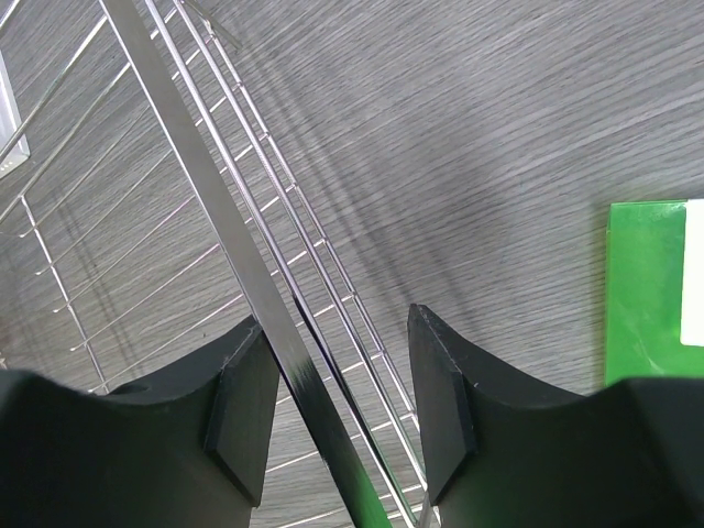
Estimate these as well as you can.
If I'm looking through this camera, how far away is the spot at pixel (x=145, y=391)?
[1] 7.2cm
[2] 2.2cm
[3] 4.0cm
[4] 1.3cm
[1]
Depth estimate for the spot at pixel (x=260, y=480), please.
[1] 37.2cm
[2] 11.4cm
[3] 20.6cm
[2]
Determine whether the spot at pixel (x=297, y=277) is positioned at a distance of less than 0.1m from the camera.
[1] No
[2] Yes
[1]
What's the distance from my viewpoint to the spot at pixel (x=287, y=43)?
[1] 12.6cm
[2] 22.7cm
[2]
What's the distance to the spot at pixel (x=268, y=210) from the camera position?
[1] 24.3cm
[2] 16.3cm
[1]
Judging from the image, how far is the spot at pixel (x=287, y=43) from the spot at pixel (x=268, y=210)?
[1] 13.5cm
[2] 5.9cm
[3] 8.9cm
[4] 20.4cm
[3]
